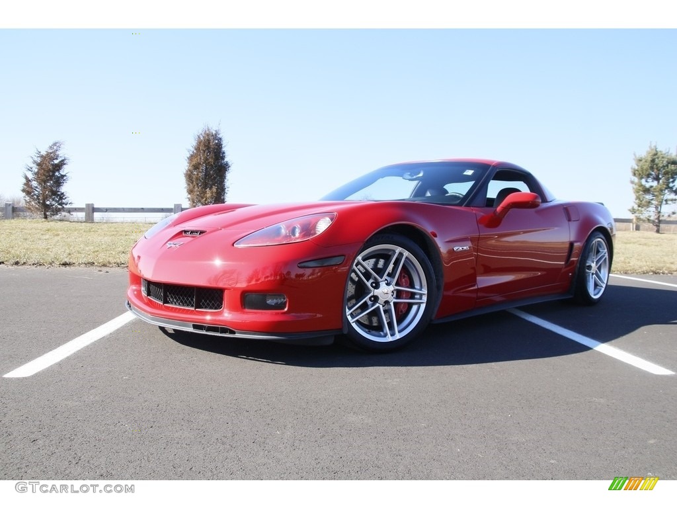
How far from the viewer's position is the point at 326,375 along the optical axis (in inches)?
109

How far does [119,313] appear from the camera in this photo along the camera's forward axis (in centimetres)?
421

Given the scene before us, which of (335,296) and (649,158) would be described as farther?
(649,158)

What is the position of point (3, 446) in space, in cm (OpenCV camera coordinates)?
(-113, 65, 186)

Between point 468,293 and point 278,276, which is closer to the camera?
point 278,276

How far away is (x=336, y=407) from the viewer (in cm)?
234

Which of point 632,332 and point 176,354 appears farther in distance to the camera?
point 632,332

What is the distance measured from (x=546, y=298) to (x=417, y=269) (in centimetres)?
175

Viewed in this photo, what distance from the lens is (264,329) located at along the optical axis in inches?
111

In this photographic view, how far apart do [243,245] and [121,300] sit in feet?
7.51

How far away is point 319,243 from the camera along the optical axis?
294 centimetres

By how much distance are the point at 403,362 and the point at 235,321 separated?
37.5 inches

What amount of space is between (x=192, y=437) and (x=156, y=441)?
0.41 ft

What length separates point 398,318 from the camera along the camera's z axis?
3.45 meters

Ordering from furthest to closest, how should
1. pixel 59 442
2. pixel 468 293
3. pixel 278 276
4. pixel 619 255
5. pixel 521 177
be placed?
1. pixel 619 255
2. pixel 521 177
3. pixel 468 293
4. pixel 278 276
5. pixel 59 442

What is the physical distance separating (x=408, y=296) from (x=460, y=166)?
142cm

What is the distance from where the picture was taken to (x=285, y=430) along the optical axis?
208cm

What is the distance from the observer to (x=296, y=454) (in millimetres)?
1876

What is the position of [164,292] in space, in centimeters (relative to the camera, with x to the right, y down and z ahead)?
(-99, 22, 313)

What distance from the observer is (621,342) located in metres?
3.71

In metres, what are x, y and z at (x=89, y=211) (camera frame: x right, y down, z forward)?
(-8.94, -1.53, 19.86)

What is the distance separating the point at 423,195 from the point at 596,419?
7.22 feet

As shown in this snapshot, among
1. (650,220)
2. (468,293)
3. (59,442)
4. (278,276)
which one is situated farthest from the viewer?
(650,220)
